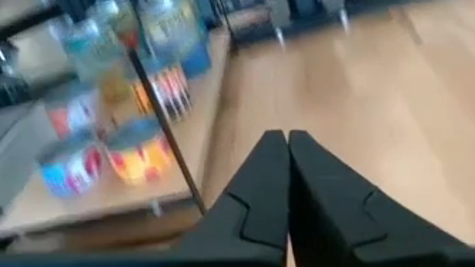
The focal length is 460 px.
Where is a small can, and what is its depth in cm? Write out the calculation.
Location: (70, 162)
Endpoints: (62, 140), (85, 190)
Size in the image = sqrt((85 - 62)^2 + (190 - 140)^2) = 55 px
Actual size ≈ 5.6 cm
Depth = focal length * actual size / size in the image = 460 * 5.6 / 55 = 46.8 cm
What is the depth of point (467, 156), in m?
0.39
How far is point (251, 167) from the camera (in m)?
0.08
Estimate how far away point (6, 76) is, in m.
0.88
